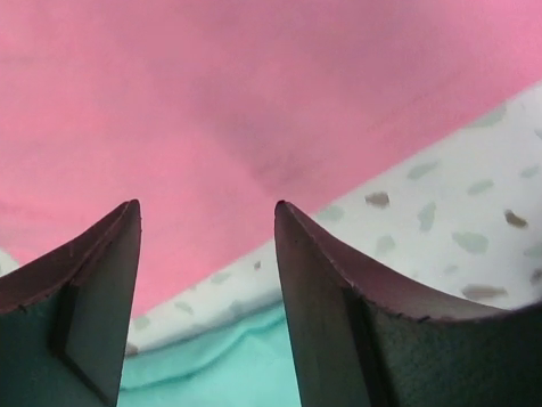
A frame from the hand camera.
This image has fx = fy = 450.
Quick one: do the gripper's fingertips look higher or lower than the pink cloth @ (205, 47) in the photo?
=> lower
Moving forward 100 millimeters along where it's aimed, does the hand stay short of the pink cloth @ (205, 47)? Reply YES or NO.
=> NO
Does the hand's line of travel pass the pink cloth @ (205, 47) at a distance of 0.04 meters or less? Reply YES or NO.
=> YES
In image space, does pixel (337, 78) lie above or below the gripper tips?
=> above
